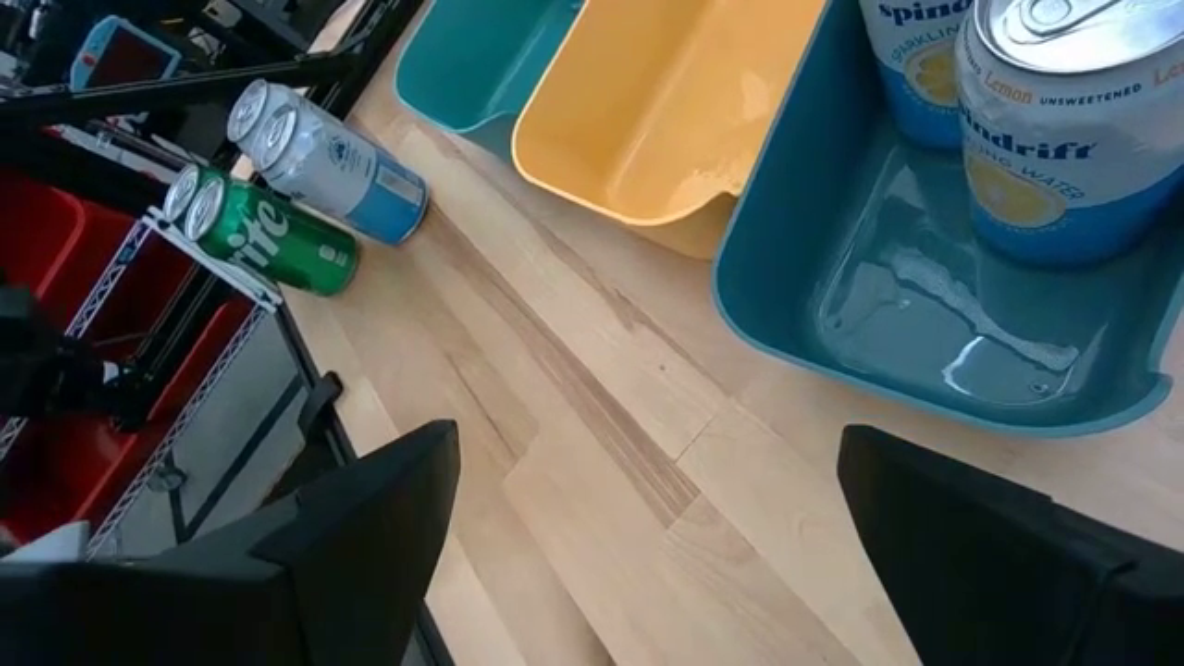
(1) Suppose the blue soda can seen at (322,165) doesn't move. Would the blue tray seen at (864,289) have to travel farther from the camera or closer to the camera to reach it?
Solution: farther
(2) Looking through the camera, how would the yellow tray seen at (652,108) have to move, left/right, up/down and forward/back, to end up at the green can seen at (252,230)? Use m. Positive means right and up and forward.
Solution: [-0.300, -0.065, 0.073]
(3) Is the measured width of the blue soda can seen at (322,165) above 0.04m?
Solution: Yes.
(4) Picture-wise, does getting the blue soda can seen at (322,165) to the blue tray seen at (864,289) require moving it down or up?
Solution: down
